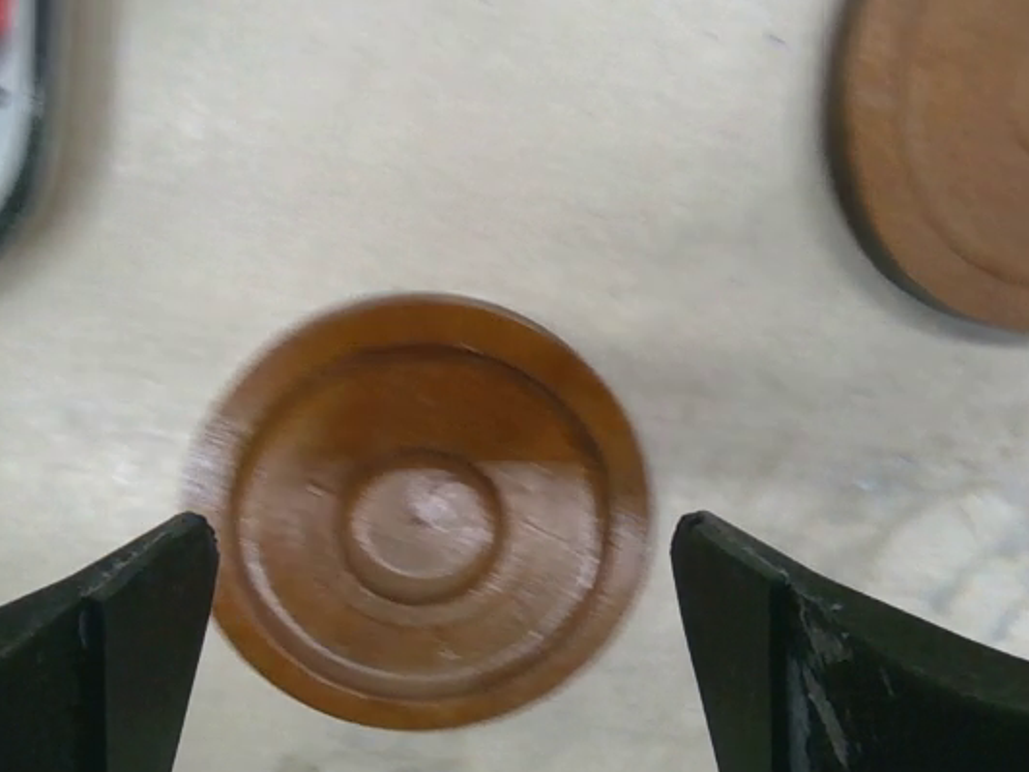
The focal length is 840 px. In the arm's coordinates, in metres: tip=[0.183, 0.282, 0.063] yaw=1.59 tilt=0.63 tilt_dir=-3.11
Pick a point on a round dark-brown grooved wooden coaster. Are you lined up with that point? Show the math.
Round dark-brown grooved wooden coaster: pixel (416, 473)
Spot straight below the gripper: (449, 451)
Error right in the picture ≈ -0.007 m
Error up in the picture ≈ -0.006 m
Picture right, in the arm's axes = (cos(yaw), sin(yaw)) = (cos(1.59), sin(1.59)) = (-0.019, 1.000)
Picture up, in the arm's axes = (-sin(yaw), cos(yaw)) = (-1.000, -0.019)
Move = error right × picture right + error up × picture up = -0.007 × (-0.019, 1.000) + (-0.006) × (-1.000, -0.019) = (0.006, -0.007) m
New position = tip + move = (0.183, 0.282) + (0.006, -0.007) = (0.189, 0.275) m
Length of the move = √(0.006² + (-0.007)²) = 0.009 m
Lined up (within 0.02 m)? 0.009 < 0.02, so yes
